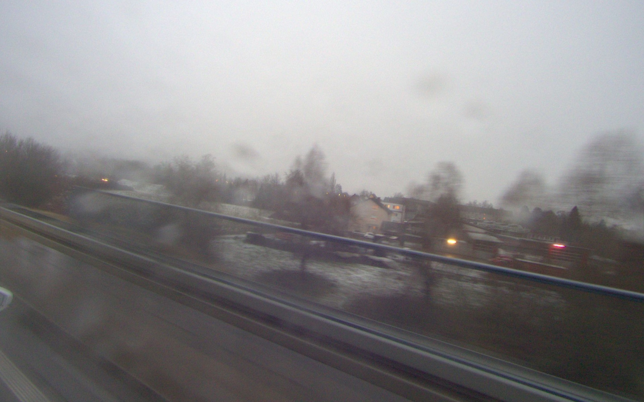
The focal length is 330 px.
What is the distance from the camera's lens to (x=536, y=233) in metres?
20.5

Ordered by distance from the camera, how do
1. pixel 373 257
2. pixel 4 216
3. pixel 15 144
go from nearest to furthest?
pixel 373 257, pixel 4 216, pixel 15 144

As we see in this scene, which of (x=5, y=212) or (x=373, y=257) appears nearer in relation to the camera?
(x=373, y=257)

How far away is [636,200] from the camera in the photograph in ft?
59.1

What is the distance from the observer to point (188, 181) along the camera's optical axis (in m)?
23.5

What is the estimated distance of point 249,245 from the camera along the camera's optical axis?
4362mm

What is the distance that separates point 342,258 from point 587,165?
2357 cm

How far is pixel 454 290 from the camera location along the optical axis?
1507 centimetres

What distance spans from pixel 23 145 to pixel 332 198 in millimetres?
34235

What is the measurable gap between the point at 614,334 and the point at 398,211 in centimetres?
2050

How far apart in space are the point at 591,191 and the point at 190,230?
844 inches

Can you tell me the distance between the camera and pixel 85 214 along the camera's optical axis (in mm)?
6795

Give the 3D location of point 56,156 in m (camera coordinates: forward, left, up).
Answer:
(36.70, 29.64, 5.73)

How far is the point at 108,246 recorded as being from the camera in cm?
395

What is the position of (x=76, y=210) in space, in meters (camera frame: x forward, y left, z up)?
(6.91, 5.16, 0.00)

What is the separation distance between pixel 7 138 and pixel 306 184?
104ft

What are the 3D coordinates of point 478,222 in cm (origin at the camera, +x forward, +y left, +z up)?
(1421, -664, -54)

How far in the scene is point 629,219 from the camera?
18982mm

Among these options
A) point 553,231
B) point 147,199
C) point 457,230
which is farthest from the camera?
point 553,231

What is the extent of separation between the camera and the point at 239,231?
4.40 metres

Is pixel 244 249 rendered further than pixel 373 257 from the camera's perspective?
Yes

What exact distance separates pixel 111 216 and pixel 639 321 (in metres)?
28.2

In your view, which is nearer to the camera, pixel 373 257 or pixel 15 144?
pixel 373 257
